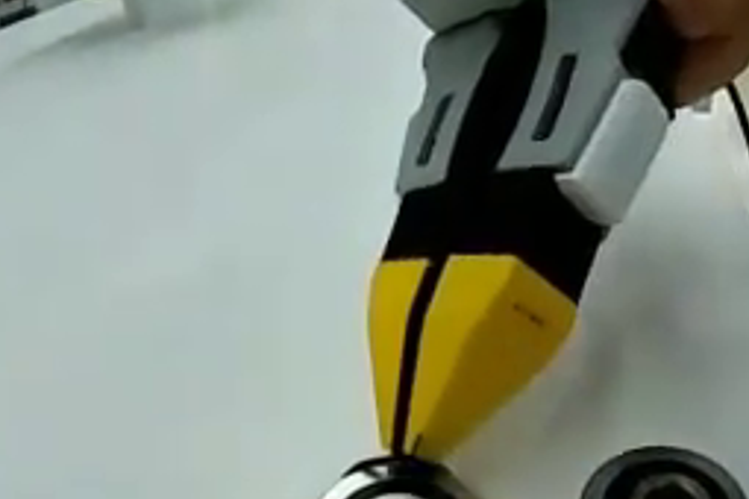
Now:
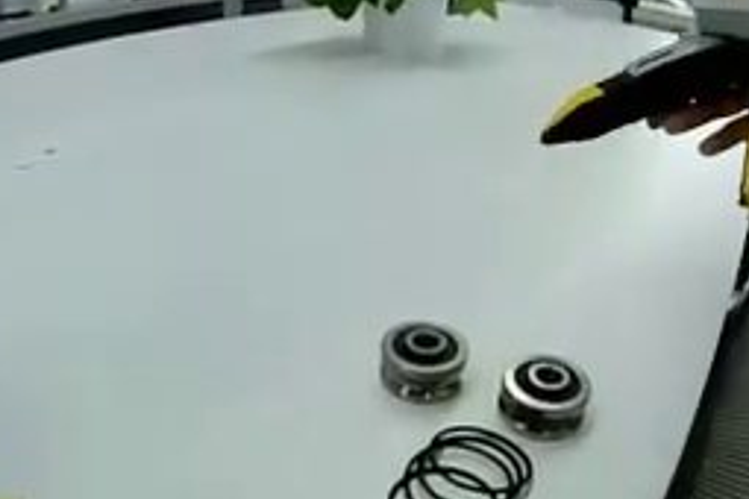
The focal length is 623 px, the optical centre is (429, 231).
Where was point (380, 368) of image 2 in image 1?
out of view
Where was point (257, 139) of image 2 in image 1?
[2, 176]
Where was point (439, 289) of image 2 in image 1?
[338, 362]
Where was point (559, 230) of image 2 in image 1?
hidden
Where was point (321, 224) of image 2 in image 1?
[107, 292]
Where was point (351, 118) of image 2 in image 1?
[121, 110]
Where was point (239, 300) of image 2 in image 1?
out of view
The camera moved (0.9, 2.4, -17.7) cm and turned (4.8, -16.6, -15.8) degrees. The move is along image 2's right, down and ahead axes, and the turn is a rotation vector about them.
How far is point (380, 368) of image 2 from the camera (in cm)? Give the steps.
Match in image 1: out of view, so can't triangulate
Depth ~ 29.9 cm
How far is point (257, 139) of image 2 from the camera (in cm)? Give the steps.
Match in image 1: (2, 176)
Lens distortion: too large to triangulate
Depth ~ 60.7 cm
